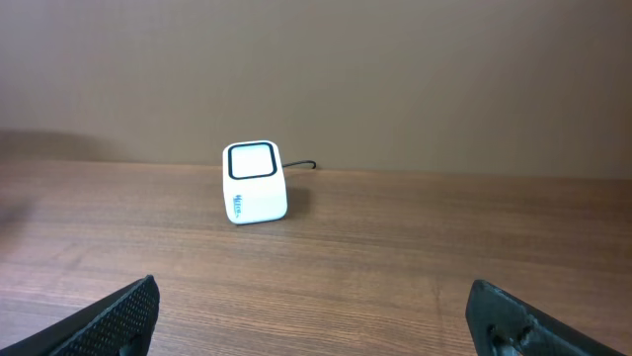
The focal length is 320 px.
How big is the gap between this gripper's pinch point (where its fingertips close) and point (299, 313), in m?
0.24

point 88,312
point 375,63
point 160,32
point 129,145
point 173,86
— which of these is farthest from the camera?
point 129,145

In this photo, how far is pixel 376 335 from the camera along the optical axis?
0.29m

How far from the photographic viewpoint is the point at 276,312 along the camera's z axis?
0.32m

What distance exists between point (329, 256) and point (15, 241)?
448 mm

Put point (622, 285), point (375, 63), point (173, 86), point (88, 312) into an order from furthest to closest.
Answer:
point (173, 86) → point (375, 63) → point (622, 285) → point (88, 312)

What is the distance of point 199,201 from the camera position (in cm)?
53.5

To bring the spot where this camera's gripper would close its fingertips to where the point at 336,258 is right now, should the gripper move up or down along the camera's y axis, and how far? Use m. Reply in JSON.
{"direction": "down", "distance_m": 0.064}

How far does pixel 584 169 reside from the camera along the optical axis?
552mm

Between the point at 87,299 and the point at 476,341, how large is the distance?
0.40 metres

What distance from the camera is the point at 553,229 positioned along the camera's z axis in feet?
1.39

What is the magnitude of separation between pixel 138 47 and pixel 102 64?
0.310 feet

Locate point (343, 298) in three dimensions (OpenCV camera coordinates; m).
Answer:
(0.032, 0.126, 0.333)

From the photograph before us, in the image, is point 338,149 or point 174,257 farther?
point 338,149

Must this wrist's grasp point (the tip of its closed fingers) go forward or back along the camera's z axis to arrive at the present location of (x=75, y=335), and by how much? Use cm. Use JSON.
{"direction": "back", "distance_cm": 3.2}

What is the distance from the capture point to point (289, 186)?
1.873 ft

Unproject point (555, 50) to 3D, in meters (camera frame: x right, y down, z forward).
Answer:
(0.366, -0.190, 0.479)

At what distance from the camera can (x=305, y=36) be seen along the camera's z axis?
0.53 meters

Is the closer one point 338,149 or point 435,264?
point 435,264

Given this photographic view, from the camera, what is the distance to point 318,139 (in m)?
0.61

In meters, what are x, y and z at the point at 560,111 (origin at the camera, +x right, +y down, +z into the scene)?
(0.402, -0.107, 0.515)

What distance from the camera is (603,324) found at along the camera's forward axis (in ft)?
0.95

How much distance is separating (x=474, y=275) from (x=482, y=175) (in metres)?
0.28

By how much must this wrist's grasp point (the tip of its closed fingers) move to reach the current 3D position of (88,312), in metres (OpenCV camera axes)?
(-0.049, -0.005, -0.025)

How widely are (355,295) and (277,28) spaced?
435 millimetres

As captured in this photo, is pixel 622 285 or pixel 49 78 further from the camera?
pixel 49 78

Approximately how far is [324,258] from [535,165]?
43.5 cm
